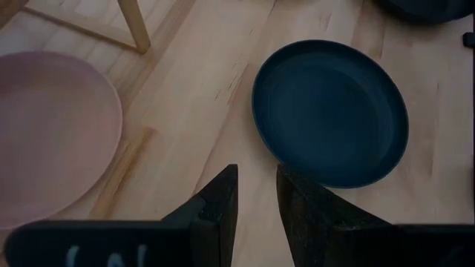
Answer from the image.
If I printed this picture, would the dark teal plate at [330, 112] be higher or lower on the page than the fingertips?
higher
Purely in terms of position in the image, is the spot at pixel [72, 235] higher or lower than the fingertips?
lower
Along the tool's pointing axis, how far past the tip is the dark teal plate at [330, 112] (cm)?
21.0
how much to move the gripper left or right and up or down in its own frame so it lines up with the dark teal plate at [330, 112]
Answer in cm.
10.9 right / 2.3 down
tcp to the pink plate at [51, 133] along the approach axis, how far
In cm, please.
15.8
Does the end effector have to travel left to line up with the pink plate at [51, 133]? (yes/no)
yes
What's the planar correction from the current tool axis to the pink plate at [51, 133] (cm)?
22.4 left / 3.4 down
